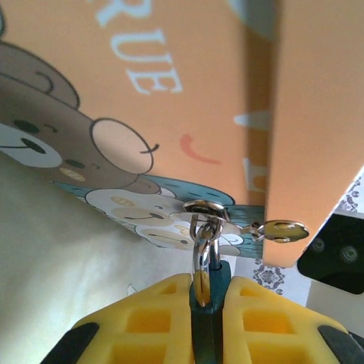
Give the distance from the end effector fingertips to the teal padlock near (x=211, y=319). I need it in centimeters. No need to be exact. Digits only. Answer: 2
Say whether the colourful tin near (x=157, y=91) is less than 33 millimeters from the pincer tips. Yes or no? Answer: No.
